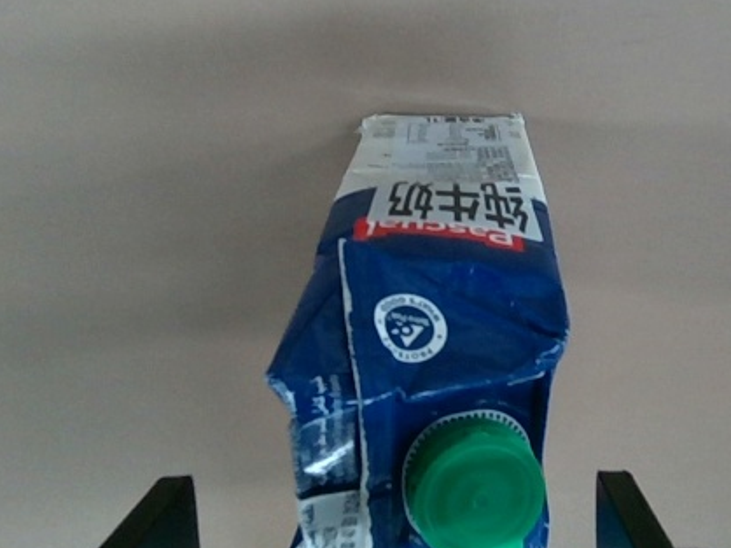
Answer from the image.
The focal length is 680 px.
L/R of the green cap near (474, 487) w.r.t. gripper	Right
